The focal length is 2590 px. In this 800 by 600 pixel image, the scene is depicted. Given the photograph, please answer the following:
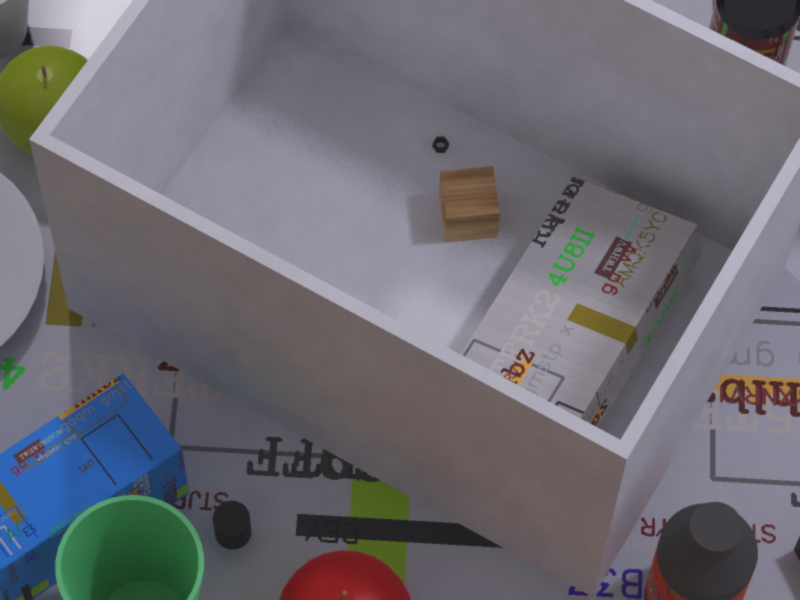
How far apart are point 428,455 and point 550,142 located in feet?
0.865

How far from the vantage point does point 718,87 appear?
1522 millimetres

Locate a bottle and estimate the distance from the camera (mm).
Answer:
(703, 555), 1468 mm

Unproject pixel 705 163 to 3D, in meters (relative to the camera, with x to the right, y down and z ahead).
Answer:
(0.189, -0.084, 1.602)

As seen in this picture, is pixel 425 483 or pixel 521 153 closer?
pixel 425 483

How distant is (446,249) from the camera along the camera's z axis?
65.80 inches

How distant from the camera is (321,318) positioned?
144.1 centimetres

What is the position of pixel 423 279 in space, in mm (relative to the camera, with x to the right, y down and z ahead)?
(15, -13, 1662)

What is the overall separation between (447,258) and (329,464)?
0.526ft

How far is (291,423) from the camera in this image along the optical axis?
5.270 ft

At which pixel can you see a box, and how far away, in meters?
(586,299), 1.606 meters

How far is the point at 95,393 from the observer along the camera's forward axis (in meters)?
1.548

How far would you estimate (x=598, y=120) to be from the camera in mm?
1629

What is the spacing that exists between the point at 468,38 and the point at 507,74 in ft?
0.114

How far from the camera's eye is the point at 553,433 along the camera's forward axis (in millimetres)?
1399

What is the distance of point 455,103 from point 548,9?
0.567ft

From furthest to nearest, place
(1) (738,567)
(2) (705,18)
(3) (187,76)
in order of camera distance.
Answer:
1. (2) (705,18)
2. (3) (187,76)
3. (1) (738,567)

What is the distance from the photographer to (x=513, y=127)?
169.5cm
